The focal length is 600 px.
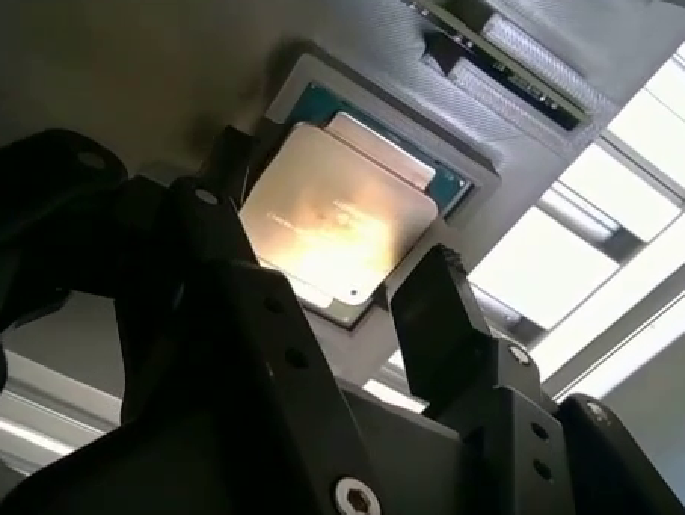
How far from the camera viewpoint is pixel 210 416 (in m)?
0.076

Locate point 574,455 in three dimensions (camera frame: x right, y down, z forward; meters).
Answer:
(0.040, 0.035, 0.107)

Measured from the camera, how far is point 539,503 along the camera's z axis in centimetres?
8.0

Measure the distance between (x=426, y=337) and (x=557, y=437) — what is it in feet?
0.147

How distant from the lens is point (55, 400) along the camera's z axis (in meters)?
0.202

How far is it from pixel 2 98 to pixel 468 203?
11.8 cm

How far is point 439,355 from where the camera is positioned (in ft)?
0.432

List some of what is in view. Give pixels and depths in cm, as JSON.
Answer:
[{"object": "cpu", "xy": [340, 222], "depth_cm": 14.5}]

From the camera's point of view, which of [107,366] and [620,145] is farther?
[107,366]

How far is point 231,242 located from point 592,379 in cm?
15.0

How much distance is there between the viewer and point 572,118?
0.126 m

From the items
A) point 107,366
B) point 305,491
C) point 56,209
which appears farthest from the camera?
point 107,366

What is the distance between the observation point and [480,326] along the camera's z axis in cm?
12.8

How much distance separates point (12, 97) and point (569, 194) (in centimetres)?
14.8

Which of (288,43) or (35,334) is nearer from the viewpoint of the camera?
(288,43)

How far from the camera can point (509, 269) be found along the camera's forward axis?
0.181 m

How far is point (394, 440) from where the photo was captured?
0.281 feet

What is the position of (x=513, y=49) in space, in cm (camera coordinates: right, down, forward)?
(3.3, -4.0, 11.6)
